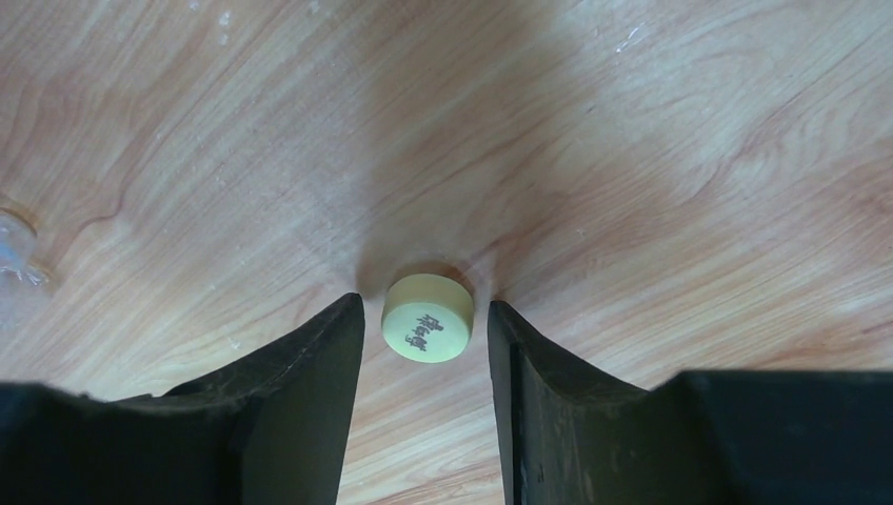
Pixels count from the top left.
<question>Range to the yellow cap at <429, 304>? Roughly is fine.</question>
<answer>The yellow cap at <429, 304> sits about 0.14 meters away.</answer>
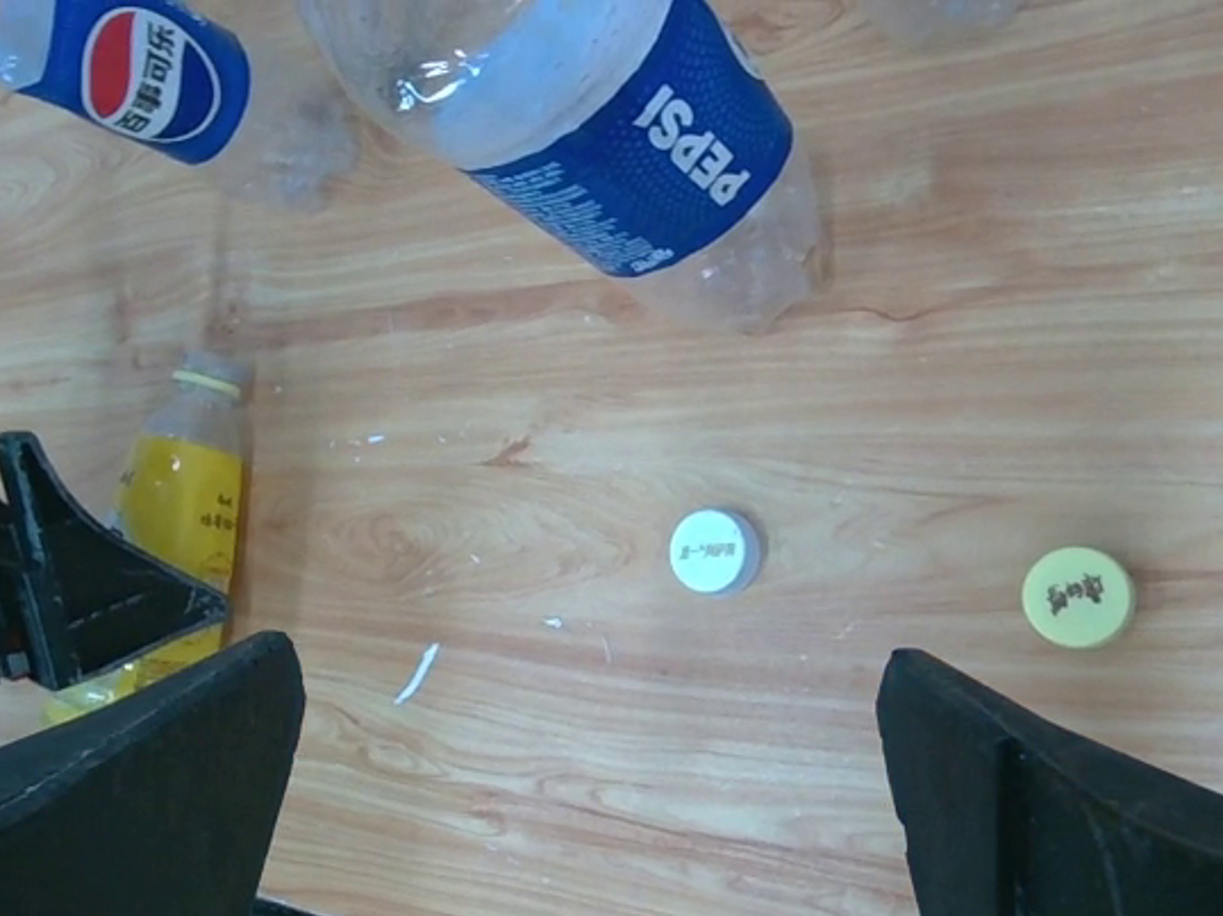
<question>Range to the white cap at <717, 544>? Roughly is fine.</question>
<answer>The white cap at <717, 544> sits about 0.34 meters away.</answer>
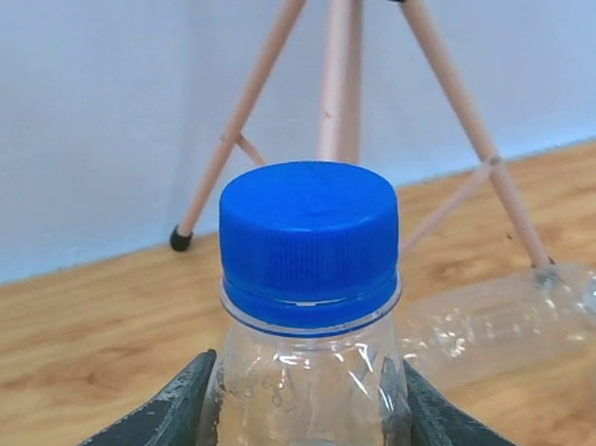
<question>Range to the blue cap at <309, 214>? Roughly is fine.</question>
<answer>The blue cap at <309, 214> sits about 0.09 meters away.</answer>
